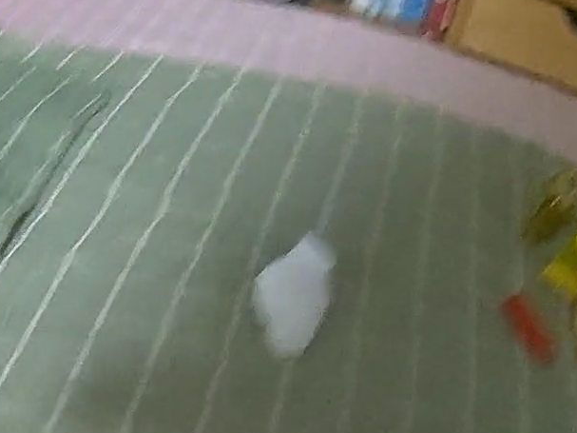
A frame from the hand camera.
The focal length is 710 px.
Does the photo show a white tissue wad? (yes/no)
yes

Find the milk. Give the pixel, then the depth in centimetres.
I can't spot any milk.

